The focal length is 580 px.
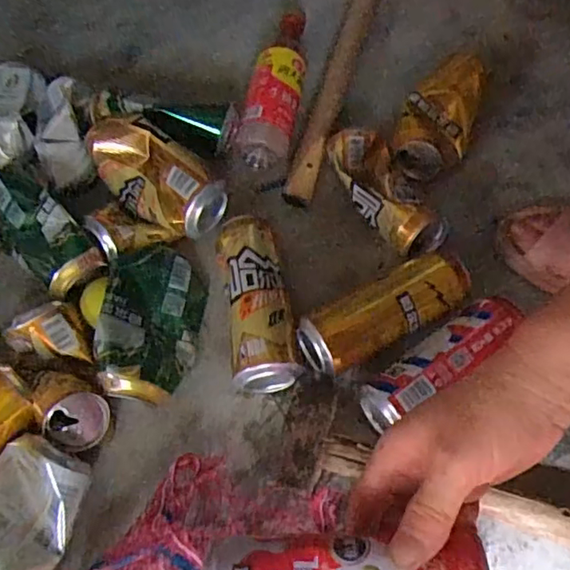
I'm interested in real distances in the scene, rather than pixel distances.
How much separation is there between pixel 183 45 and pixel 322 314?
1.918 ft

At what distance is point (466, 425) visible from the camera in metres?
0.271

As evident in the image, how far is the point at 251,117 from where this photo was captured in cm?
63.4

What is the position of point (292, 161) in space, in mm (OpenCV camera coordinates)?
(9, -139, 657)

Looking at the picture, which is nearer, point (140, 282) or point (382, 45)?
point (140, 282)

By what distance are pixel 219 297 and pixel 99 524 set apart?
0.239 meters

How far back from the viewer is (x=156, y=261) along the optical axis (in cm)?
57.3

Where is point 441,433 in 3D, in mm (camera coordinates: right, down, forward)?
(75, 71, 277)

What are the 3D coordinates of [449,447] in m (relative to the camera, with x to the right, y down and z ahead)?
(0.077, 0.076, 0.271)

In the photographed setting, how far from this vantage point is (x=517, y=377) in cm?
27.7

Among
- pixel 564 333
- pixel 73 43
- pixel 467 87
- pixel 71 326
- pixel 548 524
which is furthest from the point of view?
pixel 73 43

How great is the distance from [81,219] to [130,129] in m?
0.106

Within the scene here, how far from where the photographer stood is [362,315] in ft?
1.738

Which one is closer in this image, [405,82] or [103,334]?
[103,334]

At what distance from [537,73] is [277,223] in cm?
42.3

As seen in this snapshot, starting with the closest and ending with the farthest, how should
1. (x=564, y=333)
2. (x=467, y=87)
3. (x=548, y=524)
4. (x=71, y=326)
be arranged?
(x=564, y=333) → (x=548, y=524) → (x=71, y=326) → (x=467, y=87)

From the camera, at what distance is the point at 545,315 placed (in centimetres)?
28.6

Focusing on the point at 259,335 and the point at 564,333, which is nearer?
the point at 564,333

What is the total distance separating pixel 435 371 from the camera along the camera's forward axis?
503 millimetres

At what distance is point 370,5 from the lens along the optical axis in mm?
845

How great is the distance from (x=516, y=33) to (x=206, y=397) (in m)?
0.639

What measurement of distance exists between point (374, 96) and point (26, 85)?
0.425 m

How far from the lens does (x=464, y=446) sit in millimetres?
270
